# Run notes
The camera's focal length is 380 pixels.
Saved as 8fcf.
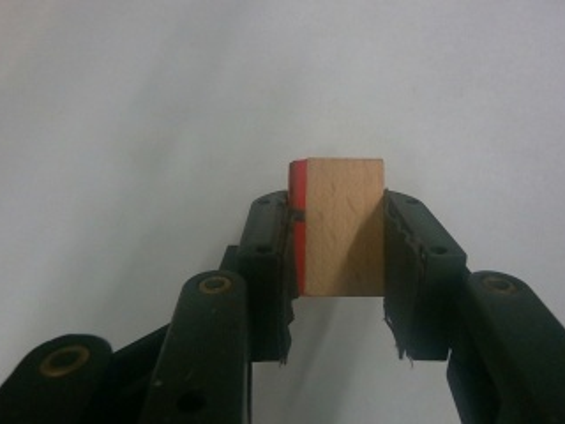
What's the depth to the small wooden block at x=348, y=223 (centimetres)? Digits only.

8.5

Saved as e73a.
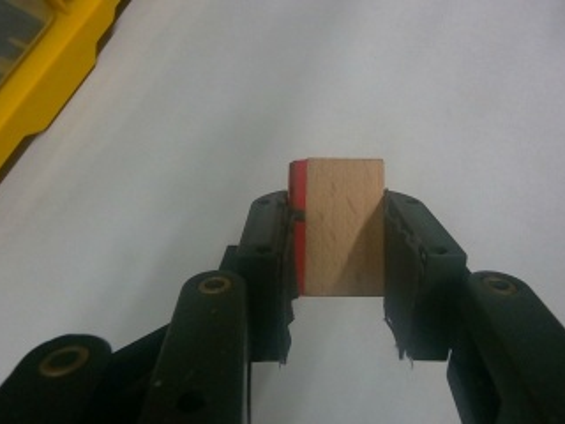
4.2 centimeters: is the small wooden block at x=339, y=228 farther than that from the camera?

yes

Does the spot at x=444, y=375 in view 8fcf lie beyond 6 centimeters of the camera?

yes

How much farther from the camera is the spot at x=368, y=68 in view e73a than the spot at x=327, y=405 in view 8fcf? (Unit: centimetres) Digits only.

8.1

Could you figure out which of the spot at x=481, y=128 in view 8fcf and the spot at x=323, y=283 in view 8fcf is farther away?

spot at x=481, y=128 in view 8fcf

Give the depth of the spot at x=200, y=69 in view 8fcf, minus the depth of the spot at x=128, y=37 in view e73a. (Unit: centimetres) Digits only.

-7.3

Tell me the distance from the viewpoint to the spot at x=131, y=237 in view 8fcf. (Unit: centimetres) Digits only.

14.7

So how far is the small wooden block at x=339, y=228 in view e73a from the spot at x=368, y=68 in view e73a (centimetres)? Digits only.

15.5

